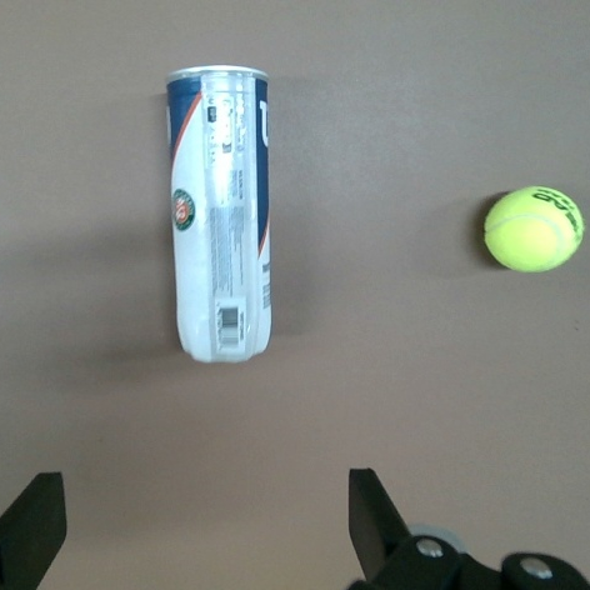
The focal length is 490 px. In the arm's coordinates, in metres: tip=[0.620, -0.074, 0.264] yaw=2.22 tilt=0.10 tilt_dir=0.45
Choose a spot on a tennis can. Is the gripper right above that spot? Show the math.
Tennis can: at (220, 213)
Where the gripper would land: (226, 325)
Error right in the image ≈ -0.003 m
Error up in the image ≈ 0.082 m
Image right, in the arm's axes = (cos(yaw), sin(yaw)) = (cos(2.22), sin(2.22)) = (-0.605, 0.797)
Image up, in the arm's axes = (-sin(yaw), cos(yaw)) = (-0.797, -0.605)
Move = error right × image right + error up × image up = -0.003 × (-0.605, 0.797) + 0.082 × (-0.797, -0.605) = (-0.064, -0.052) m
Goal = tip + move = (0.620, -0.074) + (-0.064, -0.052) = (0.556, -0.126) m
Length of the move = √((-0.064)² + (-0.052)²) = 0.082 m
Lined up (within 0.02 m)? 0.082 ≥ 0.02, so no
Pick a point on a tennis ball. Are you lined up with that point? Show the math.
Tennis ball: at (533, 228)
Where the gripper would land: (226, 325)
Error right in the image ≈ 0.230 m
Error up in the image ≈ 0.068 m
Image right, in the arm's axes = (cos(yaw), sin(yaw)) = (cos(2.22), sin(2.22)) = (-0.605, 0.797)
Image up, in the arm's axes = (-sin(yaw), cos(yaw)) = (-0.797, -0.605)
Move = error right × image right + error up × image up = 0.230 × (-0.605, 0.797) + 0.068 × (-0.797, -0.605) = (-0.193, 0.142) m
Goal = tip + move = (0.620, -0.074) + (-0.193, 0.142) = (0.427, 0.068) m
Length of the move = √((-0.193)² + 0.142²) = 0.240 m
Lined up (within 0.02 m)? 0.240 ≥ 0.02, so no
